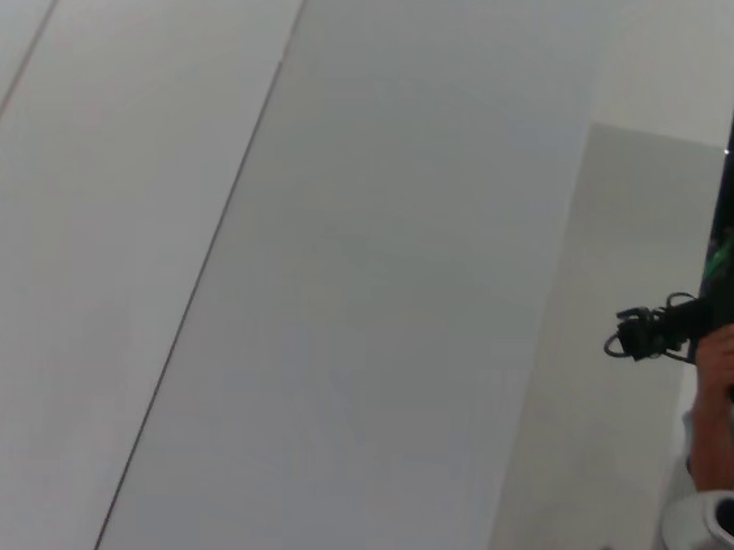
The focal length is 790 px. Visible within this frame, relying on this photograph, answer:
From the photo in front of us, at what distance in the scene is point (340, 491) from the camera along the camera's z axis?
2.694 feet

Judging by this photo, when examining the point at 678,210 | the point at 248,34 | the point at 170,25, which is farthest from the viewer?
the point at 678,210

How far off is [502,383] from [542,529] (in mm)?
954

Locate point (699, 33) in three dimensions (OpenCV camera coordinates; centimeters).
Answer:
(82.4, -60.1, 200.1)

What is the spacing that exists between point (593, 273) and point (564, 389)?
280 millimetres

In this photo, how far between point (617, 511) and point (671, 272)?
55.0 centimetres

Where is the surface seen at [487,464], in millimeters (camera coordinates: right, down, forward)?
(125, 196, 830)

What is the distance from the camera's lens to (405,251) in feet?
2.911

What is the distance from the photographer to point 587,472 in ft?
5.625

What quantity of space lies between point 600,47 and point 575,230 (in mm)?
947

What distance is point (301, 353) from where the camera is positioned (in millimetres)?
859

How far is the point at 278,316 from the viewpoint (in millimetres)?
870

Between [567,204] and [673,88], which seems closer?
[567,204]

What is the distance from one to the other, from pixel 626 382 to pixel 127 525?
1.251m

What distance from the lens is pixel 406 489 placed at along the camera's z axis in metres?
0.822

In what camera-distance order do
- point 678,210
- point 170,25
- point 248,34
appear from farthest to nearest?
point 678,210 → point 248,34 → point 170,25

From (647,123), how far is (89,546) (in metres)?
1.612

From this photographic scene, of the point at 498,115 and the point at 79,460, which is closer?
the point at 79,460

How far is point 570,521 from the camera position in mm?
1686

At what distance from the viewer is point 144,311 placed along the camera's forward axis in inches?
30.66

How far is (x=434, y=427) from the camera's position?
0.838m

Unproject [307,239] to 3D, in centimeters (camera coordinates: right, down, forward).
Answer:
(-6.7, -4.0, 89.2)

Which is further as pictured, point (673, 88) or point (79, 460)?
point (673, 88)
